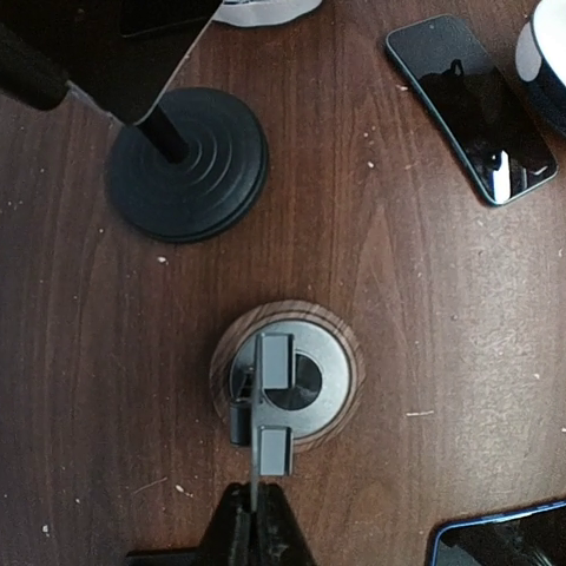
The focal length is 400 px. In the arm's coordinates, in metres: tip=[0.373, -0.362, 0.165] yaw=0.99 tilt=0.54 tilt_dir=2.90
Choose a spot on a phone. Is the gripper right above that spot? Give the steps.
Phone: at (497, 142)
Going straight down, the gripper lands at: (298, 402)
Gap right in the picture: about 0.139 m
Gap up in the picture: about 0.169 m
Picture right, in the arm's axes = (cos(yaw), sin(yaw)) = (cos(0.99), sin(0.99)) = (0.549, 0.836)
Picture up, in the arm's axes = (-sin(yaw), cos(yaw)) = (-0.836, 0.549)
Move = gap right * picture right + gap up * picture up = 0.139 * (0.549, 0.836) + 0.169 * (-0.836, 0.549) = (-0.065, 0.209) m
Goal = tip + move = (0.373, -0.362) + (-0.065, 0.209) = (0.308, -0.153) m
Length of the move = sqrt((-0.065)^2 + 0.209^2) = 0.219 m
Lined up (within 0.02 m)? 0.219 >= 0.02, so no
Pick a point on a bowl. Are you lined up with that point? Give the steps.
Bowl: at (560, 76)
Going straight down, the gripper lands at: (298, 402)
Gap right in the picture: about 0.169 m
Gap up in the picture: about 0.191 m
Picture right, in the arm's axes = (cos(yaw), sin(yaw)) = (cos(0.99), sin(0.99)) = (0.549, 0.836)
Picture up, in the arm's axes = (-sin(yaw), cos(yaw)) = (-0.836, 0.549)
Move = gap right * picture right + gap up * picture up = 0.169 * (0.549, 0.836) + 0.191 * (-0.836, 0.549) = (-0.067, 0.246) m
Goal = tip + move = (0.373, -0.362) + (-0.067, 0.246) = (0.306, -0.116) m
Length of the move = sqrt((-0.067)^2 + 0.246^2) = 0.255 m
Lined up (within 0.02 m)? 0.255 >= 0.02, so no
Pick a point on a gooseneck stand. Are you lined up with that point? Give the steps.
Gooseneck stand: at (185, 170)
Going straight down, the gripper lands at: (298, 402)
Gap right in the picture: about -0.071 m
Gap up in the picture: about 0.144 m
Picture right, in the arm's axes = (cos(yaw), sin(yaw)) = (cos(0.99), sin(0.99)) = (0.549, 0.836)
Picture up, in the arm's axes = (-sin(yaw), cos(yaw)) = (-0.836, 0.549)
Move = gap right * picture right + gap up * picture up = -0.071 * (0.549, 0.836) + 0.144 * (-0.836, 0.549) = (-0.159, 0.020) m
Goal = tip + move = (0.373, -0.362) + (-0.159, 0.020) = (0.214, -0.342) m
Length of the move = sqrt((-0.159)^2 + 0.020^2) = 0.160 m
Lined up (within 0.02 m)? 0.160 >= 0.02, so no
